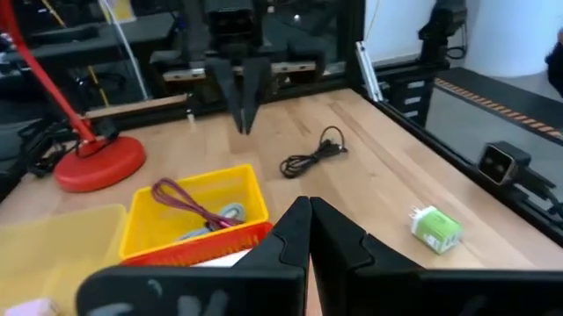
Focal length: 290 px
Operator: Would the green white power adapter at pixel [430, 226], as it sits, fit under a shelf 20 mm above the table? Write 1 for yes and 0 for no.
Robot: 0
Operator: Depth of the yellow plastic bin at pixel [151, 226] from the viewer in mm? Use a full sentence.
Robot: The estimated depth of the yellow plastic bin at pixel [151, 226] from the camera is 361 mm.
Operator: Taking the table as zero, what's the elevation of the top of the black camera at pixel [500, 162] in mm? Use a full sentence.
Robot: Measured up from the table, the highest point of the black camera at pixel [500, 162] is at 58 mm.
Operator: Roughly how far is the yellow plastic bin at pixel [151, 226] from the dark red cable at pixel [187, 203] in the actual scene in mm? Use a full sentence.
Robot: The vector from the yellow plastic bin at pixel [151, 226] to the dark red cable at pixel [187, 203] has a length of 57 mm.
